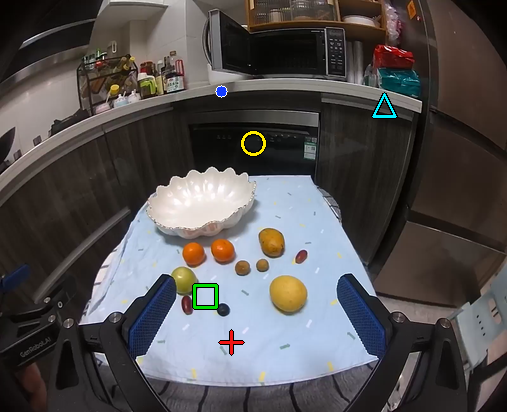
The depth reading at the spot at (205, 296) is 31.1 cm.
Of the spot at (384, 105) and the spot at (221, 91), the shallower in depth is the spot at (384, 105).
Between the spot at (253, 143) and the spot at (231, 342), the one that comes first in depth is the spot at (231, 342).
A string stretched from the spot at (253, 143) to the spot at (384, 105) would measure 50.2 cm.
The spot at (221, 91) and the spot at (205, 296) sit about 67.8 cm from each other.
